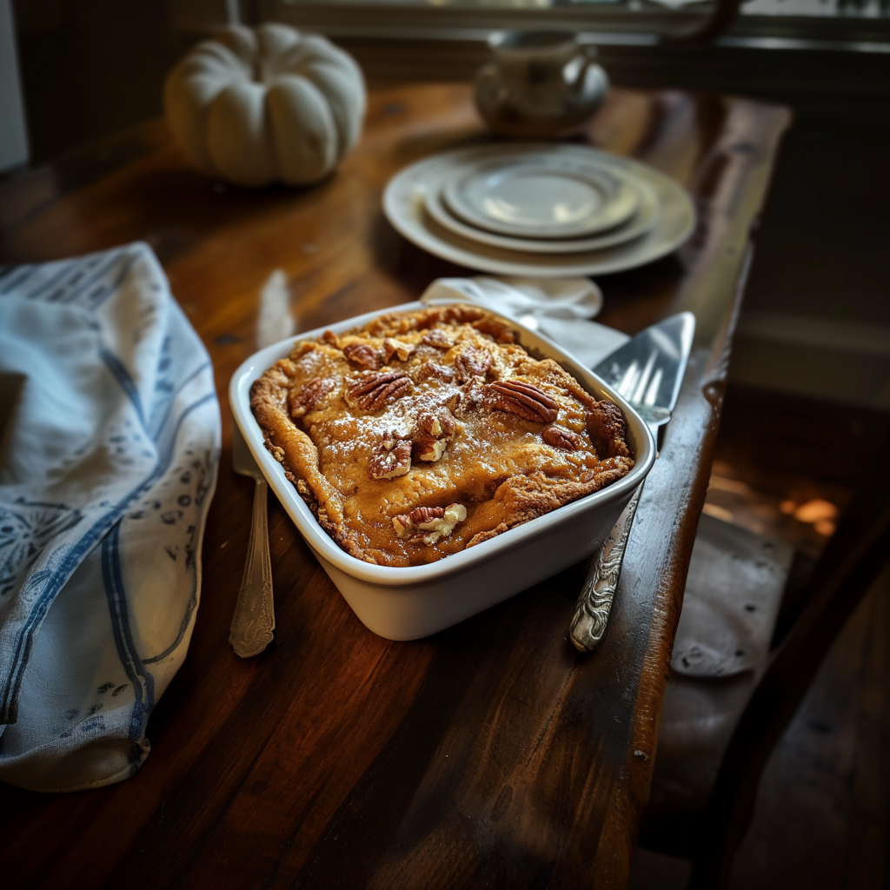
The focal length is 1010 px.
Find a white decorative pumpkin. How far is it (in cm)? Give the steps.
Position in the image: (265, 105)
Edge pixels: (165, 105), (363, 105)
Size in pixels = 363 - 165 = 198 px
Real size ≈ 18.1 cm
Distance from the camera = focal length × real size / size in pixels = 1010 × 18.1 / 198 = 92.3 cm
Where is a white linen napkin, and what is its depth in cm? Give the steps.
Position in the image: (540, 308)
Edge pixels: (436, 279), (628, 337)
Size in pixels = √((628 - 436)² + (337 - 279)²) = 201 px
Real size ≈ 14.8 cm
Distance from the camera = focal length × real size / size in pixels = 1010 × 14.8 / 201 = 74.4 cm
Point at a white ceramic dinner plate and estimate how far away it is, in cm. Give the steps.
Position in the image: (527, 262)
Edge pixels: (385, 209), (693, 229)
Size in pixels = √((693 - 385)² + (229 - 209)²) = 309 px
Real size ≈ 25.8 cm
Distance from the camera = focal length × real size / size in pixels = 1010 × 25.8 / 309 = 84.3 cm
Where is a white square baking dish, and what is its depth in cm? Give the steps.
Position in the image: (471, 566)
Edge pixels: (279, 498), (606, 530)
Size in pixels = √((606 - 279)² + (530 - 498)²) = 329 px
Real size ≈ 16.9 cm
Distance from the camera = focal length × real size / size in pixels = 1010 × 16.9 / 329 = 51.9 cm
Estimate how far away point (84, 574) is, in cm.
55.6
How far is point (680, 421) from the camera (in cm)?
64.3
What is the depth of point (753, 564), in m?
0.877
